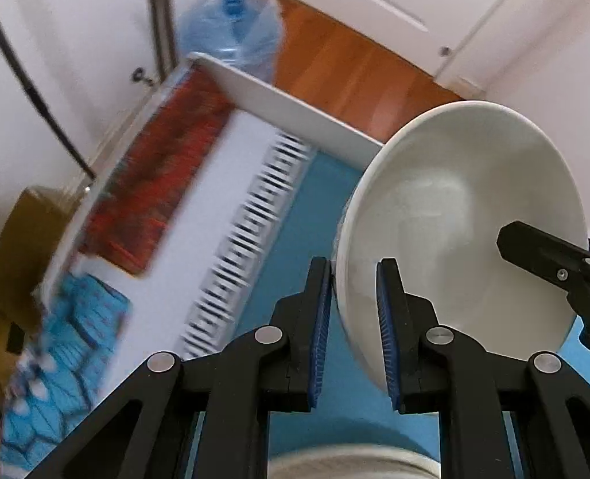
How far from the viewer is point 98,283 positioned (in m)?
0.181

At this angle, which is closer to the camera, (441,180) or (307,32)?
(441,180)

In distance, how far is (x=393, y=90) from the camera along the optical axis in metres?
1.101

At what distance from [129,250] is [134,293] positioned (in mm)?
24

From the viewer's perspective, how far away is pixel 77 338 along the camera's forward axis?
0.561 ft

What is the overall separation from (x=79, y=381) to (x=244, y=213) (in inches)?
5.85

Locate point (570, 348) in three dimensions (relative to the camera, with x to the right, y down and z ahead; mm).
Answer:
(223, 100, 220)

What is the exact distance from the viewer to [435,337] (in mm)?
68

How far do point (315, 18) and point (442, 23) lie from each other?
0.501 meters

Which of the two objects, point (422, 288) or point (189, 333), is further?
point (189, 333)

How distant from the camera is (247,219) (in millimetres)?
215

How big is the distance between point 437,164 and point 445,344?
8.3 centimetres

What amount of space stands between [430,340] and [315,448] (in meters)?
0.153

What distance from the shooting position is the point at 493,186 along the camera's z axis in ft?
0.414

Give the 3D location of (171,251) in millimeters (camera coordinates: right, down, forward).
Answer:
(-73, 8, 201)

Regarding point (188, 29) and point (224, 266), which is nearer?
point (224, 266)

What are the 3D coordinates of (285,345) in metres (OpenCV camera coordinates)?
(-0.003, 0.023, 0.073)

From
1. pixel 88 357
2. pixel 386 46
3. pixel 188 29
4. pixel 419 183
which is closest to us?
pixel 419 183

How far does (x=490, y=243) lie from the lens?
0.134 m

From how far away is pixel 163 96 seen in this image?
19.0 cm

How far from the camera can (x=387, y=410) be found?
192mm

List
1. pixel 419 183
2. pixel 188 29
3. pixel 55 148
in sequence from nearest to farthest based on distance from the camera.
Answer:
1. pixel 419 183
2. pixel 55 148
3. pixel 188 29

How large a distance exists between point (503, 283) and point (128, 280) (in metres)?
0.194
